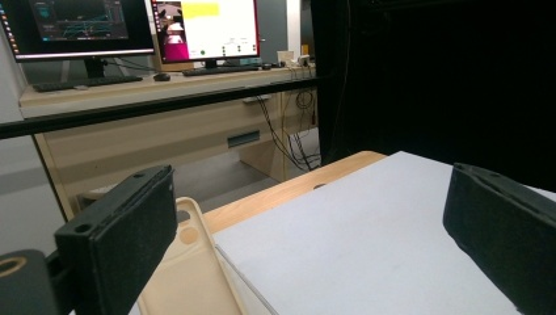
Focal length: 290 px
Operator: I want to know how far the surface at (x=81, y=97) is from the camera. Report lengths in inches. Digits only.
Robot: 43.9
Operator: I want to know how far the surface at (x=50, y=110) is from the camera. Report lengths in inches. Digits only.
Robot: 41.6
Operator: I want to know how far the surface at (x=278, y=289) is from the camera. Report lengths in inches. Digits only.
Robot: 13.1
